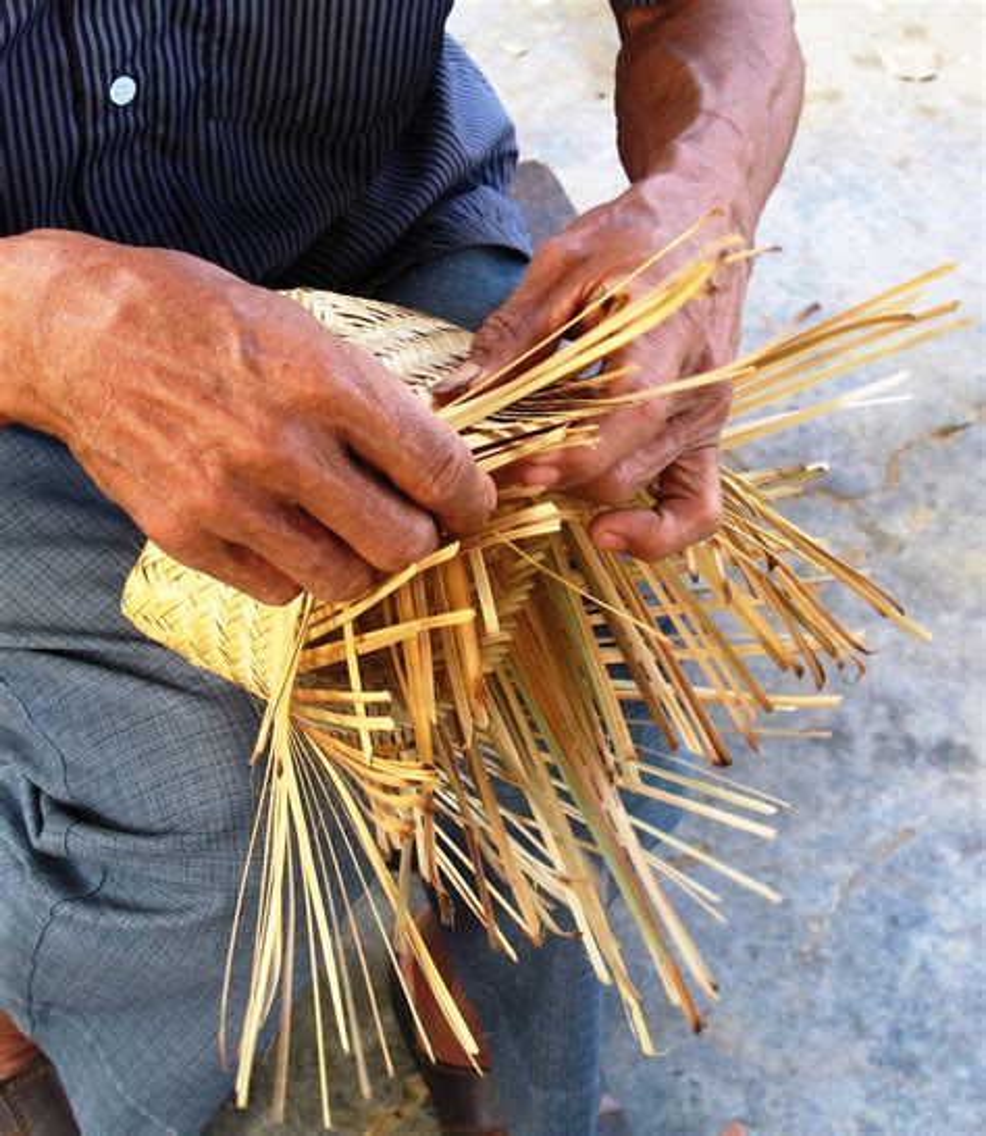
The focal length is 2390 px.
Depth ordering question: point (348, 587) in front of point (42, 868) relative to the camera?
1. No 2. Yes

2.

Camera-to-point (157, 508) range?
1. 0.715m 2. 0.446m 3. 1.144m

1.

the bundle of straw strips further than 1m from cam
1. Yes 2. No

2.

